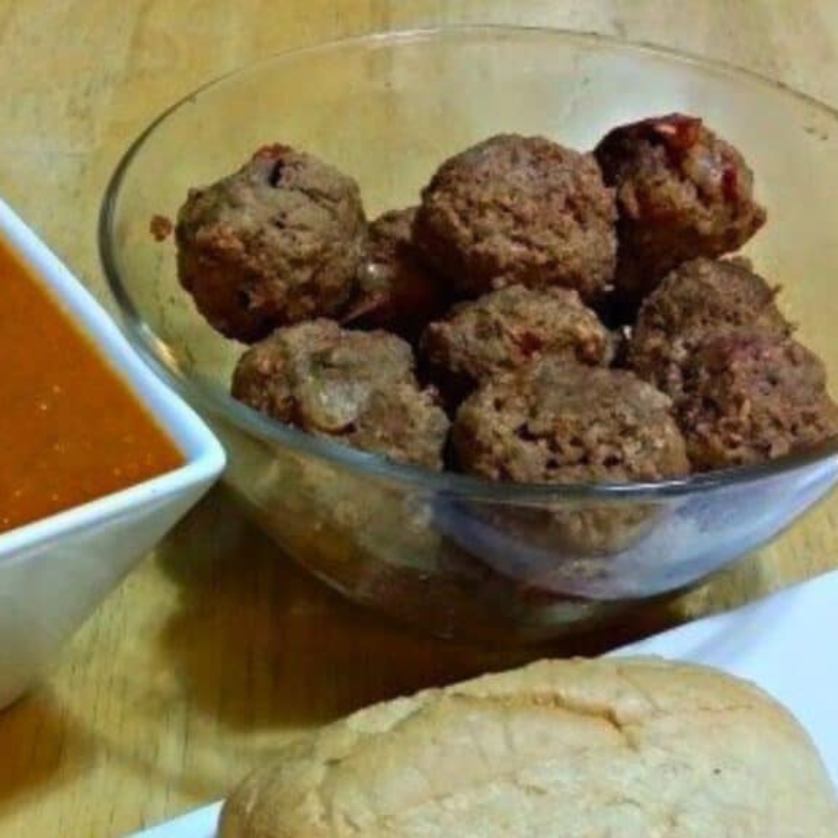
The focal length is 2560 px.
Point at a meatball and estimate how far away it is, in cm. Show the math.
Pixel: (569, 427)
Endpoints: (456, 421), (680, 432)
Size in the image = √((680 - 456)² + (432 - 421)²) = 224 px
Physical size ≈ 4.3 cm
Depth = focal length · physical size / size in the image = 2560 · 4.3 / 224 = 49.1 cm
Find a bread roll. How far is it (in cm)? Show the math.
Pixel: (555, 761)
Endpoints: (242, 783), (813, 752)
Size in the image = √((813 - 242)² + (783 - 752)²) = 572 px
Physical size ≈ 10.3 cm
Depth = focal length · physical size / size in the image = 2560 · 10.3 / 572 = 46.1 cm
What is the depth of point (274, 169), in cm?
55.0
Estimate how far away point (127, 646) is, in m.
0.548
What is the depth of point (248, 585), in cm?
56.1
